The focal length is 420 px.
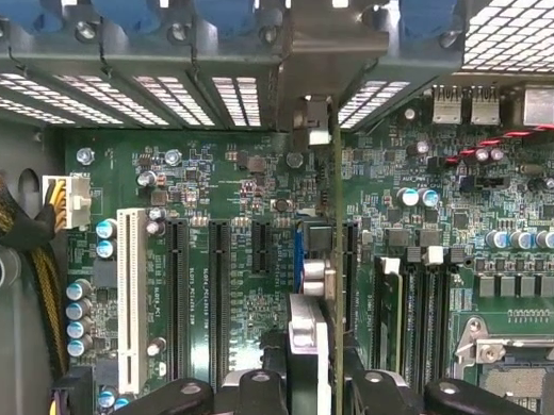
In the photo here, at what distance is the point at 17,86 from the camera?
121 mm

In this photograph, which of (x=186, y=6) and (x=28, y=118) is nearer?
(x=186, y=6)

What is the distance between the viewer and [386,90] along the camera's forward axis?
12.1 centimetres

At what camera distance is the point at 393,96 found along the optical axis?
127 millimetres

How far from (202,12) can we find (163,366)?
17.3cm

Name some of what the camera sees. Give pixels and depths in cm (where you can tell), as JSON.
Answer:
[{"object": "gpu", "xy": [314, 272]}, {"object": "green motherboard", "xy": [245, 182], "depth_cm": 20.5}]

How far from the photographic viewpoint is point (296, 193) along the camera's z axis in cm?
20.5

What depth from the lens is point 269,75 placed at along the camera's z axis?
10.8 centimetres

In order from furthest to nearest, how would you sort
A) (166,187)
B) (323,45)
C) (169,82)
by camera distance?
(166,187) → (169,82) → (323,45)

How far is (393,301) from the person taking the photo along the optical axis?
0.181 metres

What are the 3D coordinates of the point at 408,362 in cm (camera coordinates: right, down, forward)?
(6.6, 7.8, 20.7)

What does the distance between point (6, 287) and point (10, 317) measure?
0.046 feet

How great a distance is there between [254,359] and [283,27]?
0.162 metres

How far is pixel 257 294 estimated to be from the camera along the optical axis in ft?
0.677

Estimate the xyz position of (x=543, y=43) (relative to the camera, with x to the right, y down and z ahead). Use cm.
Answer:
(8.8, -5.4, 13.6)

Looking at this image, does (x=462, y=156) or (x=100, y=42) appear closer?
(x=100, y=42)

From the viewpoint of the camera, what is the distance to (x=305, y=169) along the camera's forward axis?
0.206m

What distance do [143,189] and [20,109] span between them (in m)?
0.064
